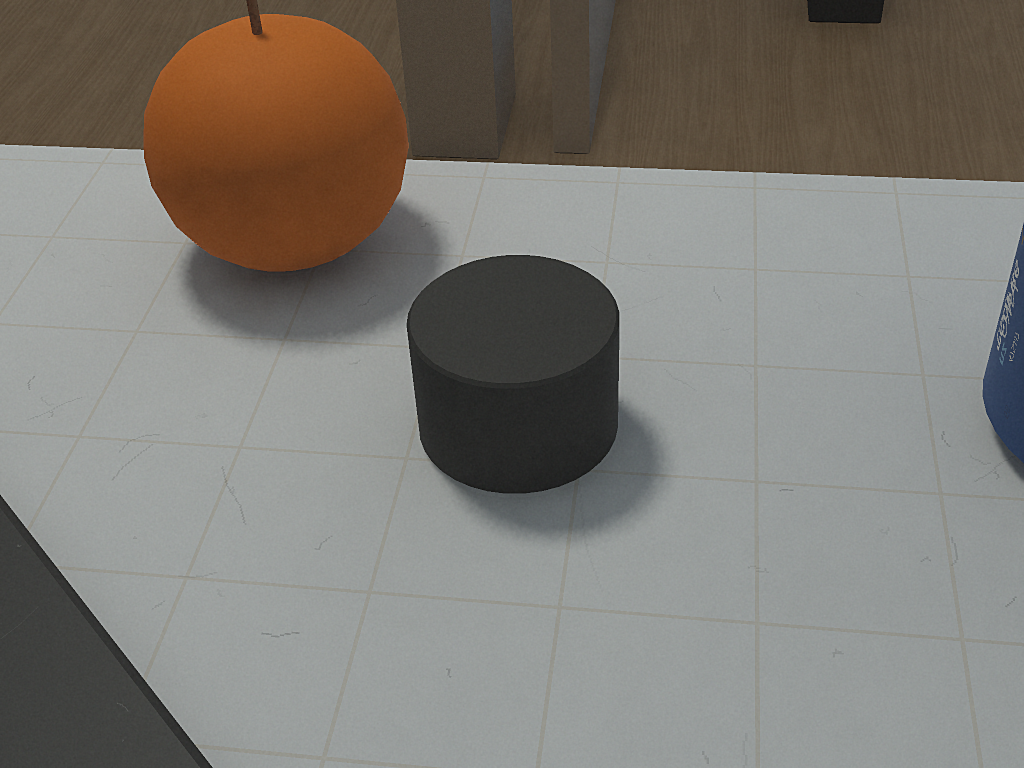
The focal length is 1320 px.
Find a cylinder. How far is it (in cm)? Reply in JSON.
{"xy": [515, 372], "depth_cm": 26.6}
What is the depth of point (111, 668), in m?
0.239
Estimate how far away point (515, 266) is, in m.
0.293
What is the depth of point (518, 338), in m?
0.274
